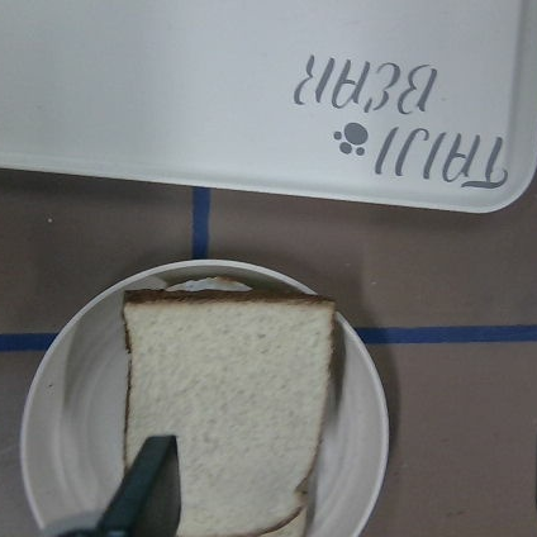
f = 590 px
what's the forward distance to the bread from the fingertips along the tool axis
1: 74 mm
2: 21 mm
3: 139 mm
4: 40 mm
3
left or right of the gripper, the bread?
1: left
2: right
1
